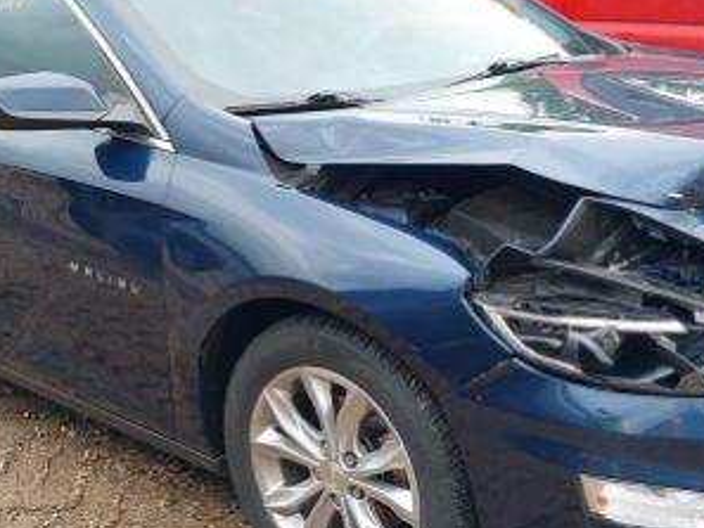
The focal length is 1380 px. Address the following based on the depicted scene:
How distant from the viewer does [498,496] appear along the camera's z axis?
2.91 m

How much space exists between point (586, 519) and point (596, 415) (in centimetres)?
23

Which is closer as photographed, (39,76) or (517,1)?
(39,76)

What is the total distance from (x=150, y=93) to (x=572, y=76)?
1183mm

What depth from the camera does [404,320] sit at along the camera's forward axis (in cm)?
296

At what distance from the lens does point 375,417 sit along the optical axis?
3157mm

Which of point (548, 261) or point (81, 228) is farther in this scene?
point (81, 228)

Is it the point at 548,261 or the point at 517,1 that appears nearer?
the point at 548,261

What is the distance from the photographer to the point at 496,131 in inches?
124

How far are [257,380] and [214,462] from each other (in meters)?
0.37

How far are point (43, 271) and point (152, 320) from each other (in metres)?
0.49

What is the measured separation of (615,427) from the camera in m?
2.74

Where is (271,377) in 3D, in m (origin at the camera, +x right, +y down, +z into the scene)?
(-0.19, 0.27, 3.33)

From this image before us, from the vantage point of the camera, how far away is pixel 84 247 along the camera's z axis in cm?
375

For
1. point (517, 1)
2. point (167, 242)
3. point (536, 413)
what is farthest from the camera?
point (517, 1)

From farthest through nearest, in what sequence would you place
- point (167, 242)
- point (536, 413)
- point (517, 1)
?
point (517, 1) > point (167, 242) > point (536, 413)

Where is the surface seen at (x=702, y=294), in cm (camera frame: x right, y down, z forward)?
(73, 6, 286)

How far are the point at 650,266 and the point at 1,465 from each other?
7.44ft

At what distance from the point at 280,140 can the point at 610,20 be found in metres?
3.77

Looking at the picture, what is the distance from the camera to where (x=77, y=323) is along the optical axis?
3853 mm

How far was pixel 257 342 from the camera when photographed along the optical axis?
3345 millimetres

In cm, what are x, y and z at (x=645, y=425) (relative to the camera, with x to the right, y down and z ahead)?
(58, 32, 273)

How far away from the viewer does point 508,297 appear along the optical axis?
2.91 m
